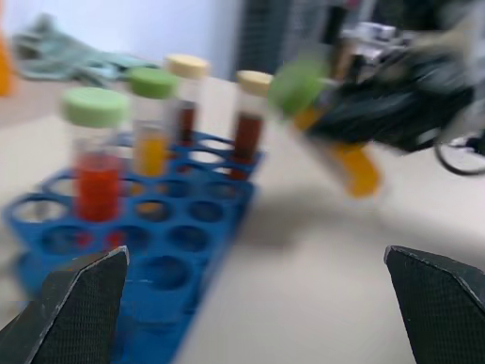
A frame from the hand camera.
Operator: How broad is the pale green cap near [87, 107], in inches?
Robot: Approximately 1.4 in.
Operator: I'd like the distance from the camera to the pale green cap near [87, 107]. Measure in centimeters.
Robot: Around 19.2 cm.
